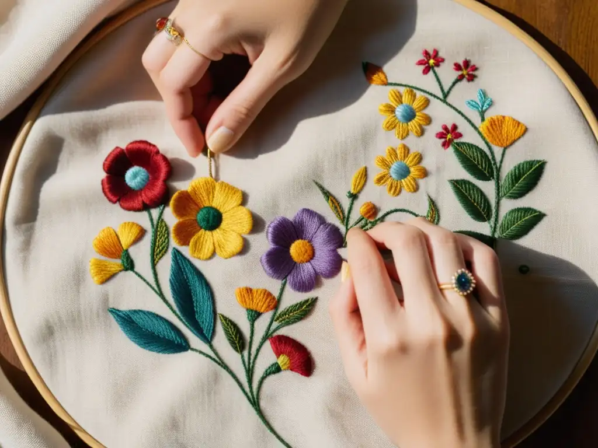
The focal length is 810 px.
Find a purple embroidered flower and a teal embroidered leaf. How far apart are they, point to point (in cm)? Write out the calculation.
Purple embroidered flower: pixel (302, 249), depth ≈ 44.2 cm
Teal embroidered leaf: pixel (192, 296), depth ≈ 44.2 cm
Gap in the image plane ≈ 6.5 cm
Depth gap = 44.2 − 44.2 = 0.0 cm
Distance = √(gap in the image plane² + depth gap²) = √(6.5² + 0.0²) = 6.5 cm
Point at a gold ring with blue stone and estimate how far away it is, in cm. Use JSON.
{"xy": [460, 282], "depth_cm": 38.5}
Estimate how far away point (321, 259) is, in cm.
44.2
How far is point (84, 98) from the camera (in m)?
0.46
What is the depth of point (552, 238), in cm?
44.1
